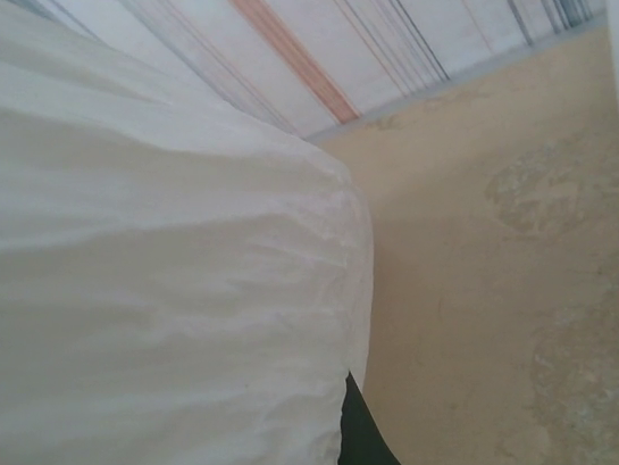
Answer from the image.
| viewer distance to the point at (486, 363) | 26.5 cm |
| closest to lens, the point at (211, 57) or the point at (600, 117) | the point at (600, 117) |
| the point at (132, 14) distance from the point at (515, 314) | 54.3 cm |
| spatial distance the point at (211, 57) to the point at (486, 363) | 48.3 cm |
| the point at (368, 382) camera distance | 31.4 cm |
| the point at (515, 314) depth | 26.9 cm |
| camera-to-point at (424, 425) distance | 27.0 cm |
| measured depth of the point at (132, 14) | 54.6 cm |
